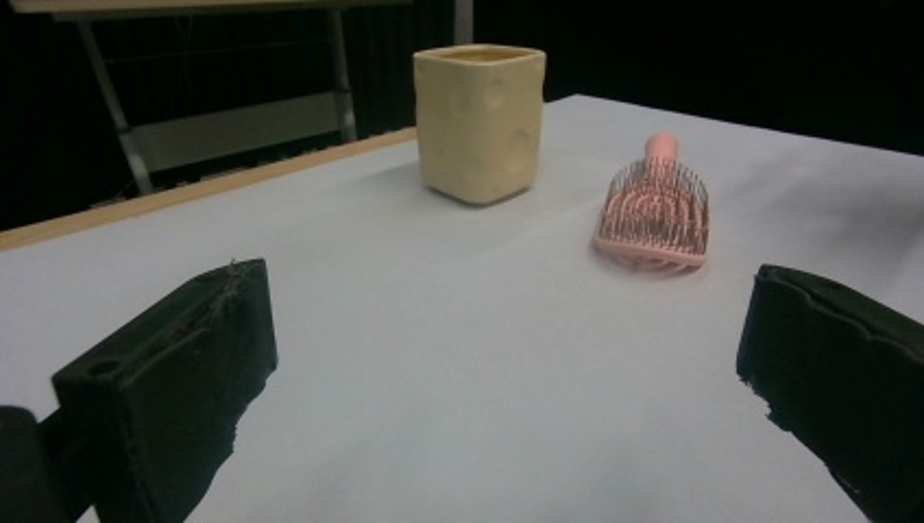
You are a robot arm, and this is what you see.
To fit around the cup, the fingers should spread 9.7cm.
Measured from the camera, the pink hairbrush is 31.6cm away.
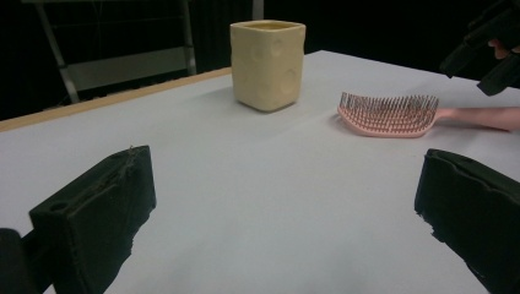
Measured from the camera, the cup is 32.0cm away.
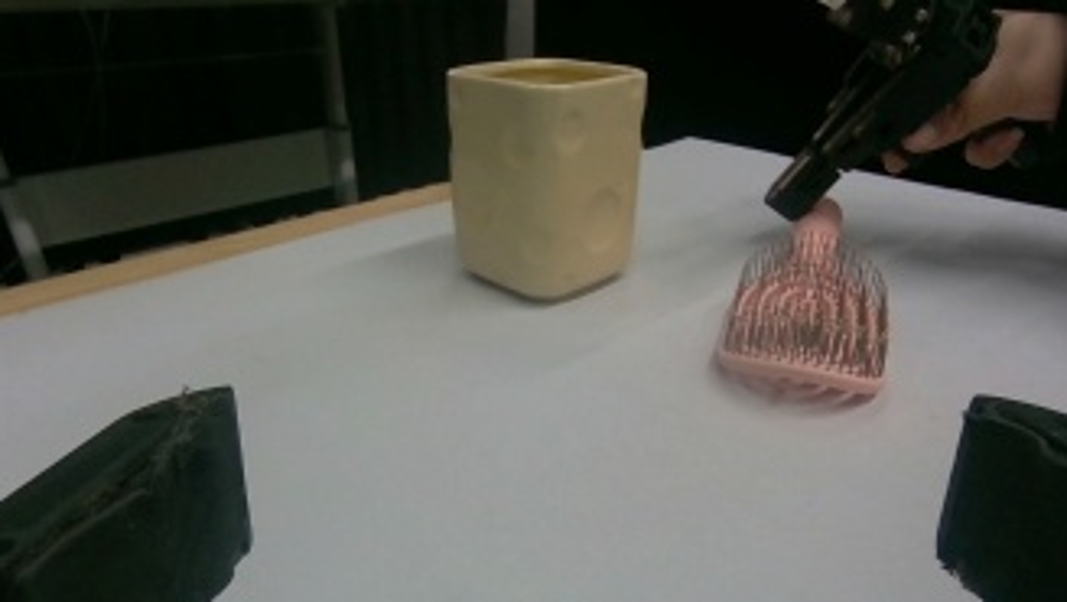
Measured from the camera, the pink hairbrush is 30.1cm away.
